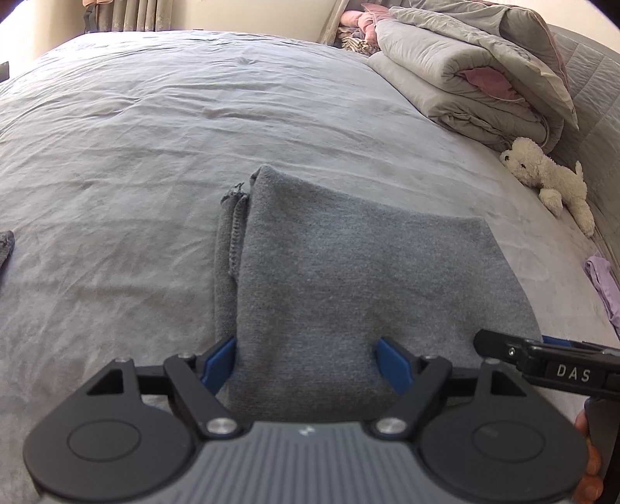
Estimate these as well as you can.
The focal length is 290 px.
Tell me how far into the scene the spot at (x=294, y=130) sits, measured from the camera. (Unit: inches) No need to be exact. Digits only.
14
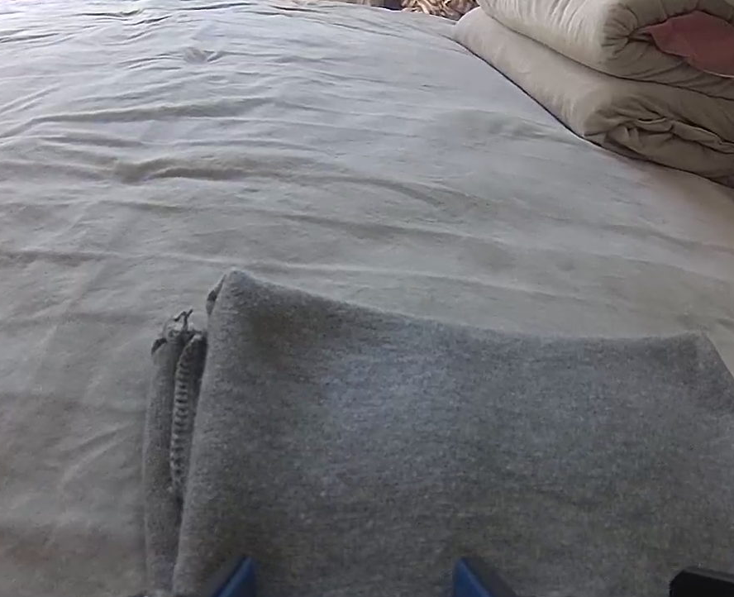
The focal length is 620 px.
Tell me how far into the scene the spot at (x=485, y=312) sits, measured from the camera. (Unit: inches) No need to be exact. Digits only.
13
